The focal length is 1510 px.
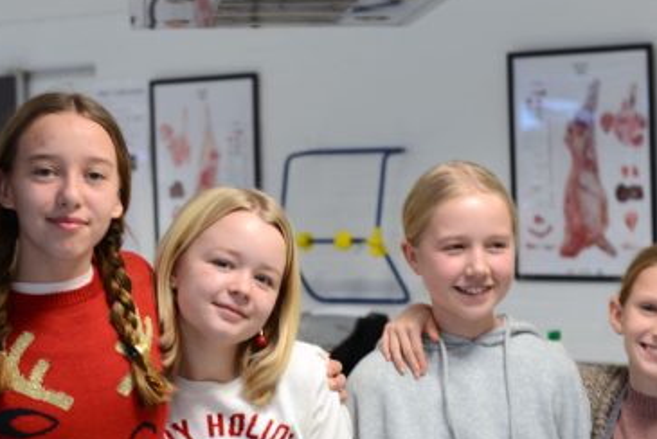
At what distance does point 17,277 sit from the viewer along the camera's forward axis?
5.53 ft

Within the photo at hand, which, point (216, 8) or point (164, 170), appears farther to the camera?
point (164, 170)

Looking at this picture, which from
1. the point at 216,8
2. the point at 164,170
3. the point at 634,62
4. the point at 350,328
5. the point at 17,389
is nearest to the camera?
the point at 17,389

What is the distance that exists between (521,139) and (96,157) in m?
3.39

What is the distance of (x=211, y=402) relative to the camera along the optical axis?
1756 mm

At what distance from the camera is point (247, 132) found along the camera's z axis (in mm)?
5583

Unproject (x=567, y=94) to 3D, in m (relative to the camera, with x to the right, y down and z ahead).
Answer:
(0.75, -0.39, 4.82)

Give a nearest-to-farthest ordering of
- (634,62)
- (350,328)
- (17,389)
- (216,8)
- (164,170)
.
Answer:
(17,389) < (216,8) < (350,328) < (634,62) < (164,170)

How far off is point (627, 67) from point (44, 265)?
331 cm

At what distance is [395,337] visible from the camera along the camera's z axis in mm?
1915

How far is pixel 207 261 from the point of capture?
176 cm

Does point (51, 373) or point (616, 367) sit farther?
point (616, 367)

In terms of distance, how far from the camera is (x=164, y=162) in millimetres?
5856

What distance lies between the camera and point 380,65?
5.25 m

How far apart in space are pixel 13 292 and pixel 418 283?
3.56m

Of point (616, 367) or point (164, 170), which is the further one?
point (164, 170)

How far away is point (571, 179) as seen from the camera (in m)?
4.85

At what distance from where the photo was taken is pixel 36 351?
163 centimetres

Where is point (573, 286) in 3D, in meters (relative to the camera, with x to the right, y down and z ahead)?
(0.78, 0.22, 4.86)

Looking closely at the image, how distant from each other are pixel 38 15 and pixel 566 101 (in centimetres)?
241

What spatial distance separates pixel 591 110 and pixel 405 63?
72cm

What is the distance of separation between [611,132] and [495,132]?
398 mm

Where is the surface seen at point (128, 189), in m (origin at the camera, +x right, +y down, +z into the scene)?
(-0.24, -0.04, 1.77)
